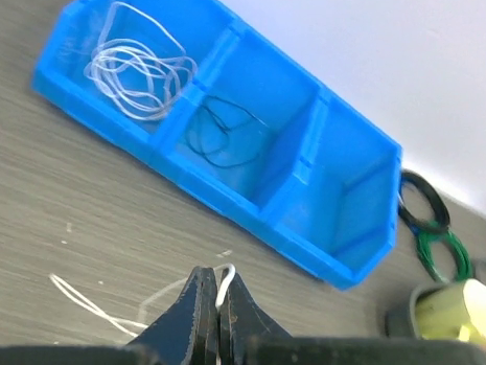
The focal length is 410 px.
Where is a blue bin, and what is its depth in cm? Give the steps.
Pixel: (299, 168)
Opposite edges: (67, 6), (397, 222)
Size in pixels = √((397 − 67)² + (222 − 6)²) = 394 px
Actual size ≈ 45.3 cm
Depth = focal length × actual size / size in pixels = 410 × 45.3 / 394 = 47.1 cm
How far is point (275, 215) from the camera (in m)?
0.488
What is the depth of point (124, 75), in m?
0.554
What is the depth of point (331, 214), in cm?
64.2
